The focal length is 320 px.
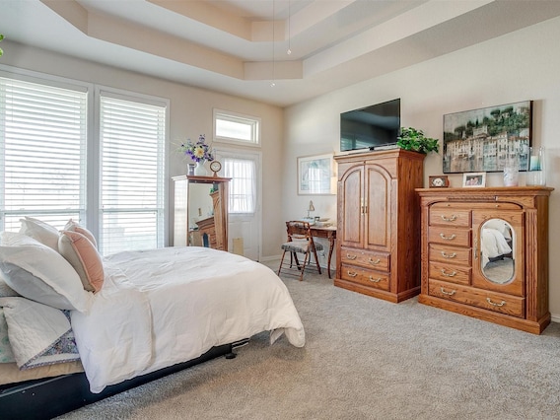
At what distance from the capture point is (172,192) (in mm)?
4862

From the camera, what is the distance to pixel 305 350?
2.43 metres

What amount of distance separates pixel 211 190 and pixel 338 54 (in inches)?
97.8

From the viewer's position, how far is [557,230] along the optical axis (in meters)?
3.00

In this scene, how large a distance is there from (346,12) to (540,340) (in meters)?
3.56

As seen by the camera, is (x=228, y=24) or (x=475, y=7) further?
(x=228, y=24)

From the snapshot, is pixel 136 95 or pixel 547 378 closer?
pixel 547 378

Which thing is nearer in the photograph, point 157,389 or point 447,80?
point 157,389

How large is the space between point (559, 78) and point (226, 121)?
14.2ft

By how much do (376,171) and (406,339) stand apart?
1952mm

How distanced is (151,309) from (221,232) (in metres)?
2.78

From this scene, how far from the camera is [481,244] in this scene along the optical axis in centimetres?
308

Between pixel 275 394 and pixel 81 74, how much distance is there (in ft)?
14.2

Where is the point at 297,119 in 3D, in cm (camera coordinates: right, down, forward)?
(32, -163, 585)

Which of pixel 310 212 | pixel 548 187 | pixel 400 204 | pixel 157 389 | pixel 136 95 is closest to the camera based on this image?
pixel 157 389

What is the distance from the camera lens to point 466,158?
11.8 ft

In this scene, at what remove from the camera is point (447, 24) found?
10.3 feet

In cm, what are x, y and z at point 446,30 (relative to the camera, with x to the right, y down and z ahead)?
(169, -183, 325)

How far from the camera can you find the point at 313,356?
2340 mm

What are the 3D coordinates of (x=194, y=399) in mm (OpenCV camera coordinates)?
(-484, 1080, 1846)

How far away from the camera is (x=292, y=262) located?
18.3 ft

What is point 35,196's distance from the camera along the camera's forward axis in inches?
150

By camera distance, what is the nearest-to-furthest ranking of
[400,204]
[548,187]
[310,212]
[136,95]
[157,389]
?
1. [157,389]
2. [548,187]
3. [400,204]
4. [136,95]
5. [310,212]
